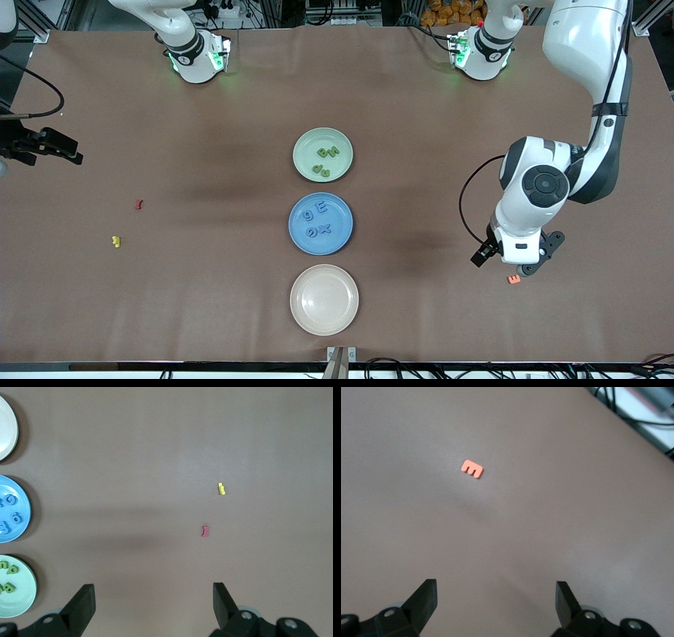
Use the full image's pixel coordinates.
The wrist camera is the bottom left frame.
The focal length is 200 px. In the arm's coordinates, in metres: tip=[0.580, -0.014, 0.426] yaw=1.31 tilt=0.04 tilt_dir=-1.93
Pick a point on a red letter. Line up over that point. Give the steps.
Red letter: pixel (205, 531)
Spot straight below the gripper: (168, 516)
Gap right in the picture ~ 0.110 m
Gap up in the picture ~ -0.044 m
Picture right, in the arm's axes = (cos(yaw), sin(yaw)) = (cos(1.31), sin(1.31)) = (0.258, 0.966)
Picture up, in the arm's axes = (-sin(yaw), cos(yaw)) = (-0.966, 0.258)
Move = gap right * picture right + gap up * picture up = 0.110 * (0.258, 0.966) + (-0.044) * (-0.966, 0.258) = (0.071, 0.095) m
Target = tip + move = (0.580, -0.014) + (0.071, 0.095) = (0.651, 0.081) m
Length of the move = sqrt(0.071**2 + 0.095**2) = 0.119 m
Lined up before moving (within 0.02 m)? 0.119 >= 0.02, so no
